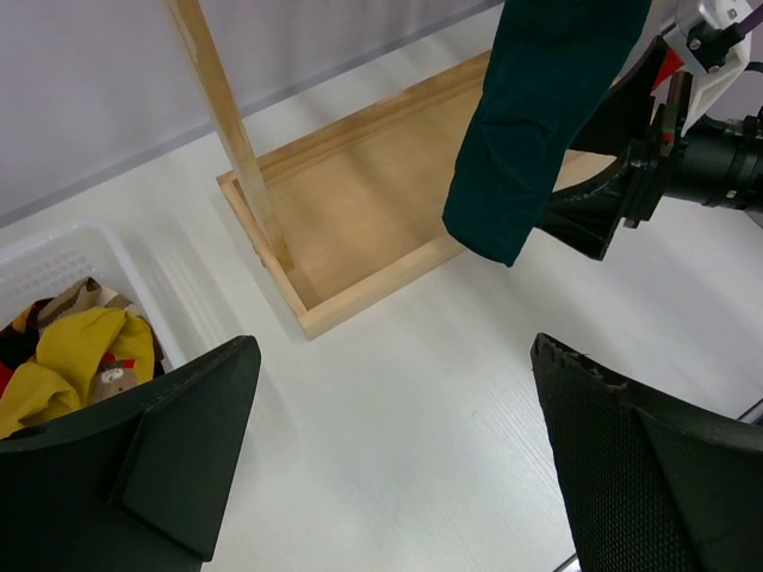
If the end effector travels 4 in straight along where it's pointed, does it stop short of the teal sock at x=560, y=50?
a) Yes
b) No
a) Yes
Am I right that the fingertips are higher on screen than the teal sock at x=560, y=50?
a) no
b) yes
a) no
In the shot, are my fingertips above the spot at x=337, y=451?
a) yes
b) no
a) yes
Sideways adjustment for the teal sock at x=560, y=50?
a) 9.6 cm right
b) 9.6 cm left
a) 9.6 cm right
